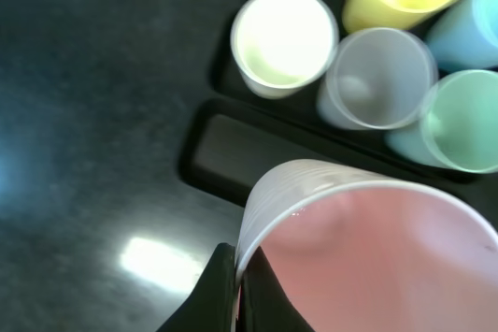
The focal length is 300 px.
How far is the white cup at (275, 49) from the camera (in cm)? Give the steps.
True span ≈ 8.0 cm
Endpoints: (231, 49), (336, 49)
Apparent span = 336 - 231 = 105 px
Distance from the camera = focal length × true span / apparent span = 300 × 8.0 / 105 = 22.9 cm
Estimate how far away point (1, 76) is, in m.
0.33
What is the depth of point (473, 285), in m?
0.09
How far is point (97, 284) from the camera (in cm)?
32.0
